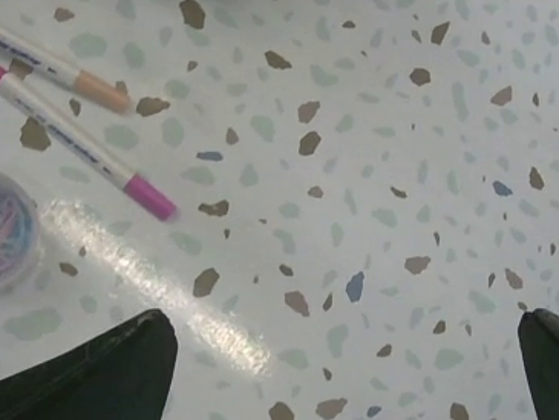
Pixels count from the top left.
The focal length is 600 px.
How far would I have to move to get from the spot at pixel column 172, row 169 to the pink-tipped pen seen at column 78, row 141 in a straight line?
5.6 cm
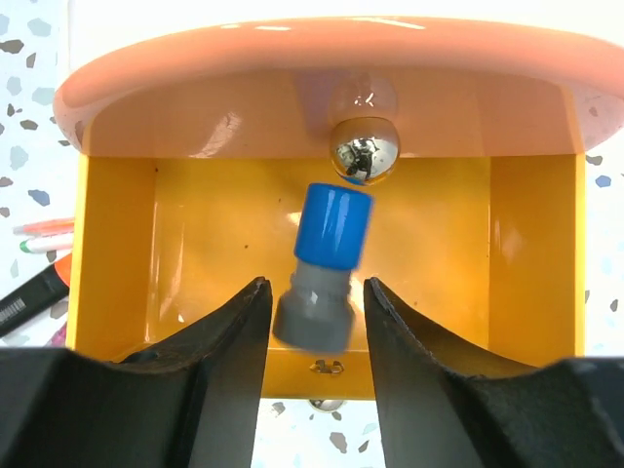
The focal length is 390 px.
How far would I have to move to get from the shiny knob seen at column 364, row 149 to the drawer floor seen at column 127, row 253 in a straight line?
13.7 cm
